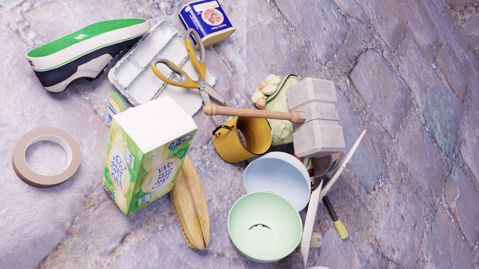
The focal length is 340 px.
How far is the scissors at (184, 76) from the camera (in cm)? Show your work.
Edge pixels: (192, 28), (225, 104)
True span across the view ≈ 18.3 cm
Apparent span = sqrt((225 - 192)^2 + (104 - 28)^2) = 83 px
Depth = focal length * true span / apparent span = 340 * 18.3 / 83 = 75.0 cm
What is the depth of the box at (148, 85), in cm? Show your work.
Edge pixels: (134, 44), (199, 108)
True span across the view ≈ 19.2 cm
Apparent span = sqrt((199 - 134)^2 + (108 - 44)^2) = 91 px
Depth = focal length * true span / apparent span = 340 * 19.2 / 91 = 71.7 cm
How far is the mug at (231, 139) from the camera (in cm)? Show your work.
Edge pixels: (212, 139), (272, 139)
True span across the view ≈ 13.1 cm
Apparent span = 272 - 212 = 60 px
Depth = focal length * true span / apparent span = 340 * 13.1 / 60 = 74.2 cm
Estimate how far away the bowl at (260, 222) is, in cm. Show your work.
Edge pixels: (227, 227), (302, 227)
True span across the view ≈ 15.6 cm
Apparent span = 302 - 227 = 75 px
Depth = focal length * true span / apparent span = 340 * 15.6 / 75 = 70.7 cm
